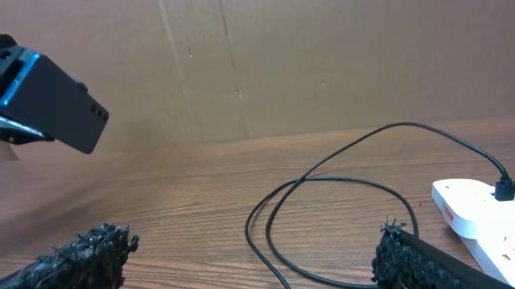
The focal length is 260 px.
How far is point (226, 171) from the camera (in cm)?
54.0
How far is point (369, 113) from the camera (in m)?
0.58
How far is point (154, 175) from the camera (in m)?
0.58
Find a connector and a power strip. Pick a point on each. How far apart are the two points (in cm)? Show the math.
Connector: at (504, 185), depth ≈ 24.9 cm
Power strip: at (478, 216), depth ≈ 25.6 cm
Difference across the image ≈ 3.7 cm
Depth difference = 25.6 - 24.9 = 0.7 cm
Total distance = √(difference across the image² + depth difference²) = √(3.7² + 0.7²) = 3.8 cm
